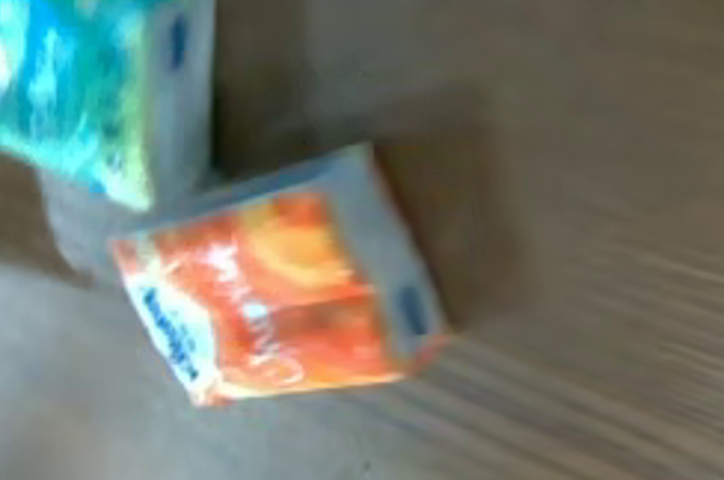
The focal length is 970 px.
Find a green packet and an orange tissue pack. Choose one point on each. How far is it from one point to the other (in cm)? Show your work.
Green packet: at (75, 31), depth: about 21.6 cm
Orange tissue pack: at (280, 288), depth: about 21.6 cm
Difference across the image: about 7.5 cm
Depth difference = 21.6 - 21.6 = 0.0 cm
Straight-line distance = sqrt(difference across the image^2 + depth difference^2) = sqrt(7.5^2 + 0.0^2) = 7.5 cm
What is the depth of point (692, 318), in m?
0.20
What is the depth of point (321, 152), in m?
0.23
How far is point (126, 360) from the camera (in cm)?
30.2
